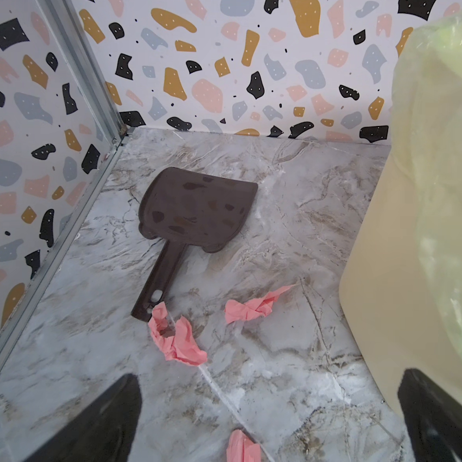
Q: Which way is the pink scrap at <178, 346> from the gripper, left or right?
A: left
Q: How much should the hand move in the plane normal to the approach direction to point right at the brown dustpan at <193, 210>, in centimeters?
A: left by 11.0 cm, down by 5.7 cm
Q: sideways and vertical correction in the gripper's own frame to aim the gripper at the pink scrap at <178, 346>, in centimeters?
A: left by 9.6 cm, down by 13.9 cm
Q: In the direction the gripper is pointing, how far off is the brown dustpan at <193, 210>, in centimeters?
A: around 32.0 cm
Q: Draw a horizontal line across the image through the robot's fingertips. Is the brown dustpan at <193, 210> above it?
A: yes
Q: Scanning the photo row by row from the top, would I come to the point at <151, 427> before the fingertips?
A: no
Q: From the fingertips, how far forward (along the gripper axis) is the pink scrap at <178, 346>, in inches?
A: around 5.9 in
